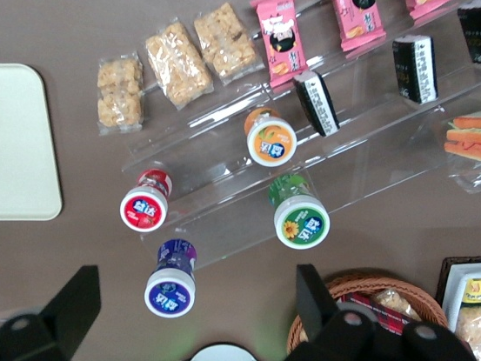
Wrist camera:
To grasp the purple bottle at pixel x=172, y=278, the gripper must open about 50 millimetres.
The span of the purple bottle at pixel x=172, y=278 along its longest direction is 92 millimetres.
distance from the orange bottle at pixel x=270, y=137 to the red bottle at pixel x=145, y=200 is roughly 163 millimetres
